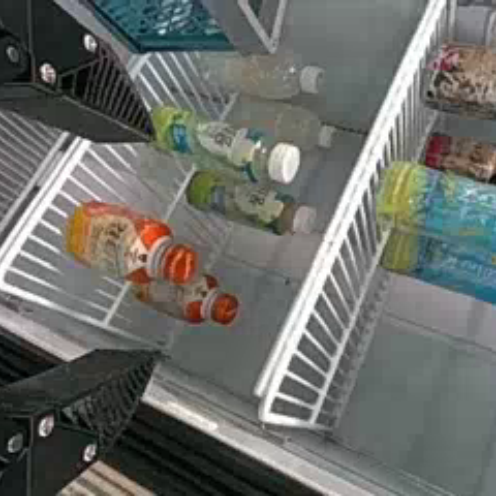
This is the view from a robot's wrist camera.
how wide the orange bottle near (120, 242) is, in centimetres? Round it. The orange bottle near (120, 242): about 6 cm.
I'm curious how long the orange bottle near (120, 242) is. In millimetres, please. It comes to about 138 mm.
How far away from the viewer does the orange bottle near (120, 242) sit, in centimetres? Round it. I'd estimate 43 cm.
